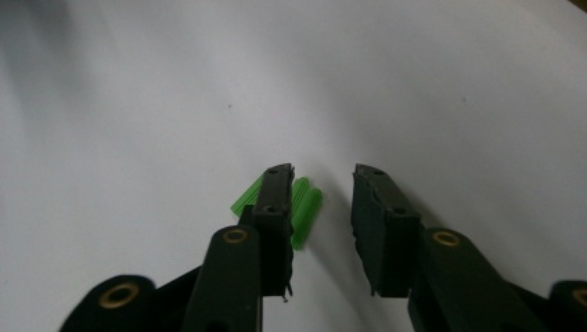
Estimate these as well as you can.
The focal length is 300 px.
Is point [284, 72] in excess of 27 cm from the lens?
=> no
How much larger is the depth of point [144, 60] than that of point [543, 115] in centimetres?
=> 4.7 cm
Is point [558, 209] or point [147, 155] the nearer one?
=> point [558, 209]
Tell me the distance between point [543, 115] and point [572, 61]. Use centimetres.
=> 2.8 cm
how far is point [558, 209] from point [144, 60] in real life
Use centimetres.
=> 20.2 cm
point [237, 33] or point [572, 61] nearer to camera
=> point [572, 61]
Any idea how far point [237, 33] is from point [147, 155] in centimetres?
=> 7.9 cm
